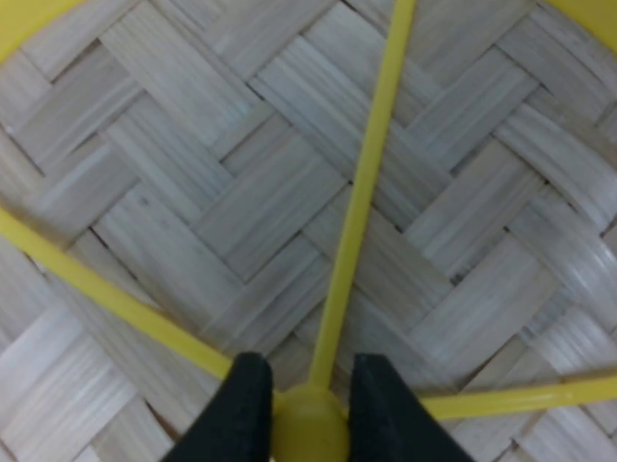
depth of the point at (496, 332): 131 mm
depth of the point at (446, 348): 129 mm
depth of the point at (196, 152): 135 mm
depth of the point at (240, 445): 84 mm
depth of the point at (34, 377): 131 mm
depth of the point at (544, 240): 134 mm
